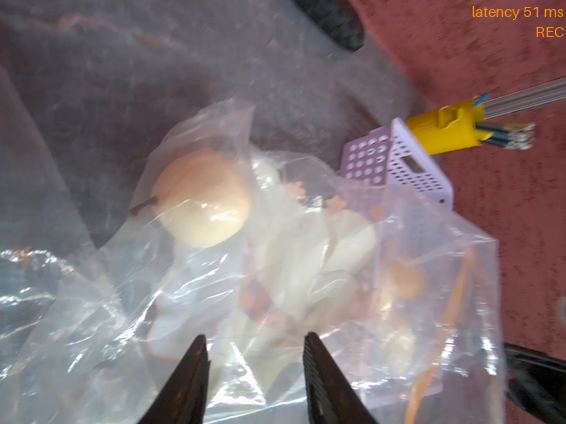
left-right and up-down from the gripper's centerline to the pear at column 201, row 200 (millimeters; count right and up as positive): (-38, 19)
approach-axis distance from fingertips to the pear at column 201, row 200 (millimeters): 88
